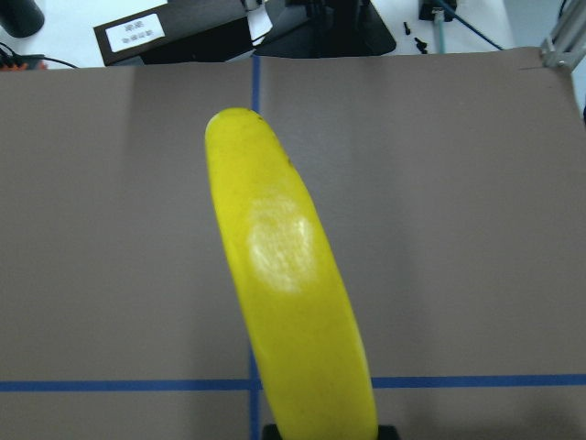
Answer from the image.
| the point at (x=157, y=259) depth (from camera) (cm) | 46.4 |
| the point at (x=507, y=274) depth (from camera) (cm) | 45.0 |
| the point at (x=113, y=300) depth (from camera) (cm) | 44.9 |
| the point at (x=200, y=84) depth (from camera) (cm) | 54.9 |
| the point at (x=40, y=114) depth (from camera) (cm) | 53.7 |
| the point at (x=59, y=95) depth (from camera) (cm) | 54.7 |
